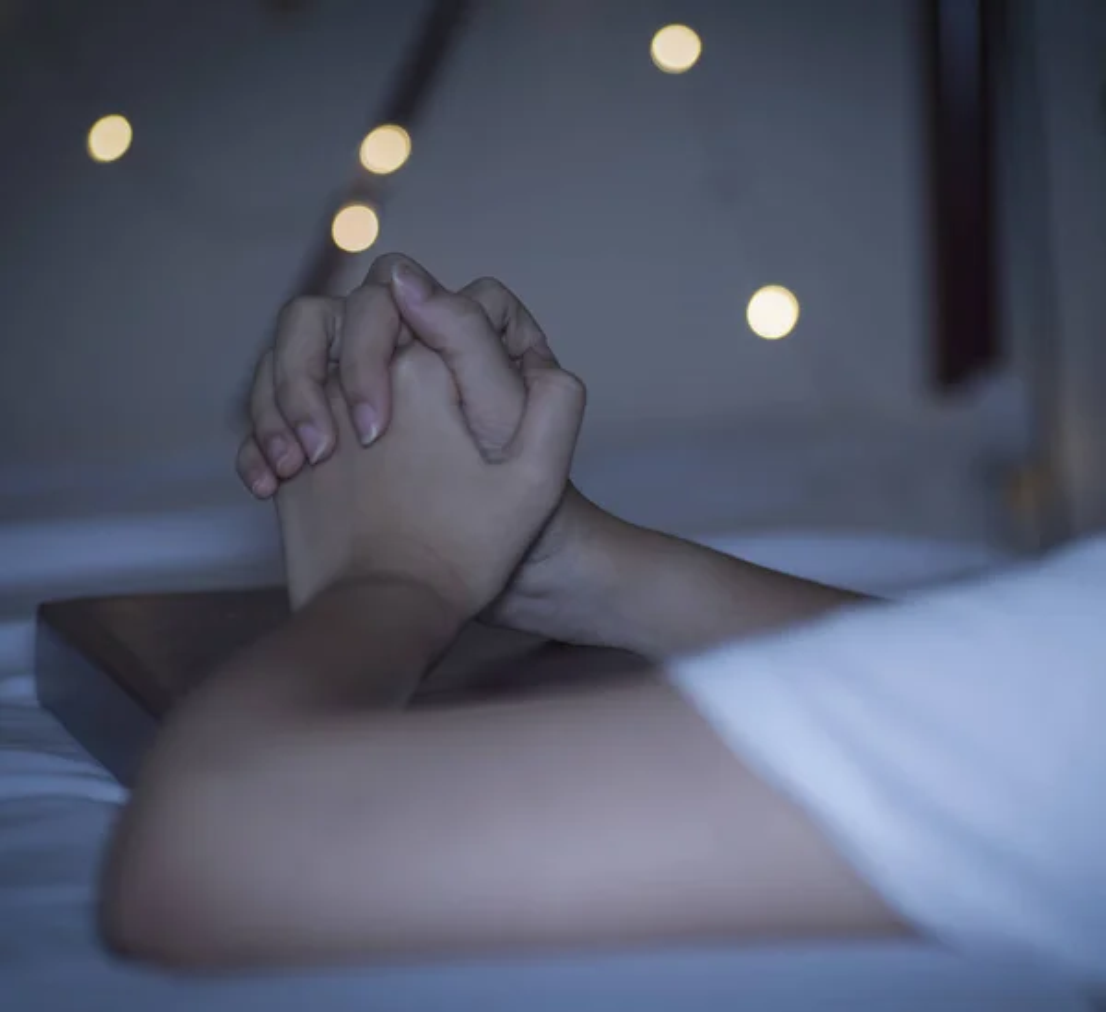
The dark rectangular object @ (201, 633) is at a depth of 63.6 cm.
